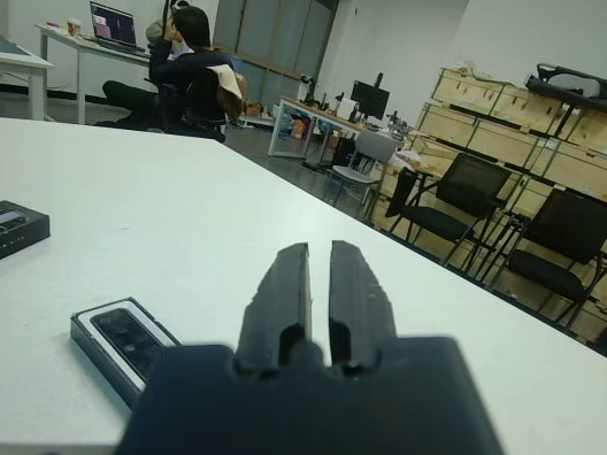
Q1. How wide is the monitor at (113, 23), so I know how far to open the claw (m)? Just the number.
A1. 0.295

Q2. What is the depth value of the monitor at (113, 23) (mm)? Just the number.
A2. 2370

